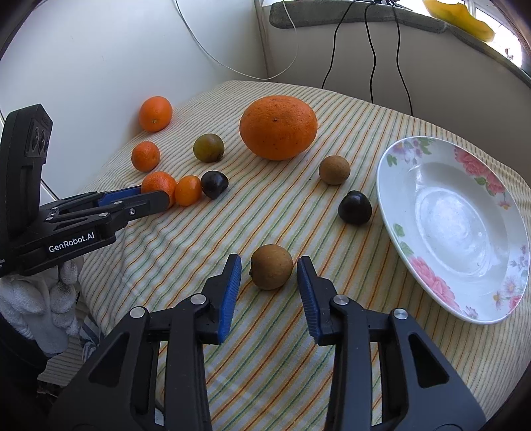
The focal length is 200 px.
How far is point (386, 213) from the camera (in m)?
0.106
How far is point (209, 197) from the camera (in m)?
0.170
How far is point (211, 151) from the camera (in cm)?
20.2
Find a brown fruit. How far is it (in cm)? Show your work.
Pixel: (271, 267)
Edges: (251, 264), (292, 270)
Span in pixels = sqrt((292 - 251)**2 + (270 - 264)**2) = 41 px
Physical span ~ 2.4 cm
Depth = focal length * physical span / span in pixels = 200 * 2.4 / 41 = 11.7 cm
